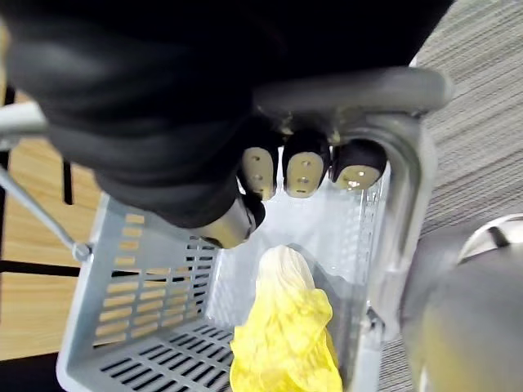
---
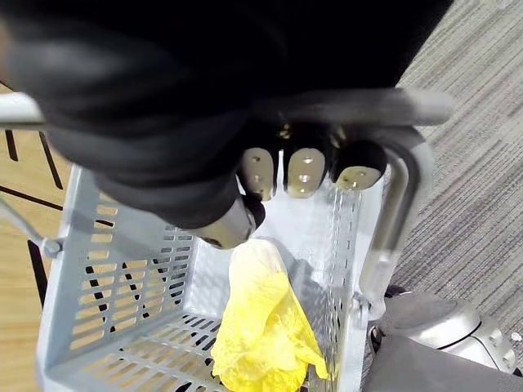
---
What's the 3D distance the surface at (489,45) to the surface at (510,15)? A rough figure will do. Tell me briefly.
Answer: ~97 mm
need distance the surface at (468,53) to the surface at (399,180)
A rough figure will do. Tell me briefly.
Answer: Estimated: 748 mm.
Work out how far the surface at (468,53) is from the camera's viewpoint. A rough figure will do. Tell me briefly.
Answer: About 562 mm.
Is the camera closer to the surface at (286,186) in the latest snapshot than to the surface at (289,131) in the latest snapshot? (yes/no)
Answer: No.
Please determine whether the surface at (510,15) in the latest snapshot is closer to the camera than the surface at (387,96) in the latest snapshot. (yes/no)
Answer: No.
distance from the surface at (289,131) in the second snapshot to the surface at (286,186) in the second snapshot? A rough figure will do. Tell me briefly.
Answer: Just about 34 mm.
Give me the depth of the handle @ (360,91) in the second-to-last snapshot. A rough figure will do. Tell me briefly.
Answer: Looks like 59 mm.
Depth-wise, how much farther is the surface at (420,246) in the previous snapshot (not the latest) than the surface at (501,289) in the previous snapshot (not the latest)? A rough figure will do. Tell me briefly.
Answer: Close to 50 mm.
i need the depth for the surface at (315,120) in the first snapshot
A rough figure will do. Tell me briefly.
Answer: It's 76 mm away.
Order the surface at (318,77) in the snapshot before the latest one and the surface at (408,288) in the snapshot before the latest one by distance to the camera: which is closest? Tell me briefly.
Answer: The closer one is the surface at (318,77) in the snapshot before the latest one.
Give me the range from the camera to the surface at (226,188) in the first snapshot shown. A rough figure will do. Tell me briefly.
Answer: Around 78 mm.
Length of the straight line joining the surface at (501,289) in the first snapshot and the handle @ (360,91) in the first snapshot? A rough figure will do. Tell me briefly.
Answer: I'd say 183 mm.
